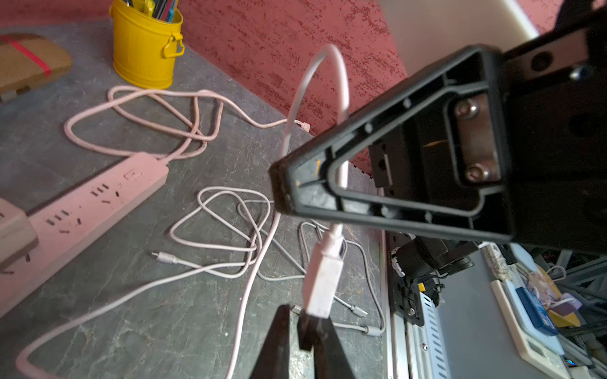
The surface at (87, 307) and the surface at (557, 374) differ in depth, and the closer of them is the surface at (87, 307).
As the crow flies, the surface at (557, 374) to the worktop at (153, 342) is 79 cm.
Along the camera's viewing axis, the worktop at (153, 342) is 22 cm out.
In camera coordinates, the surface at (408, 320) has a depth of 41 cm.
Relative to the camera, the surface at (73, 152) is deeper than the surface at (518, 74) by 20 cm.
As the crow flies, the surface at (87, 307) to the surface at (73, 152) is 18 cm.
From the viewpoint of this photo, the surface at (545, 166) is 8 cm away.
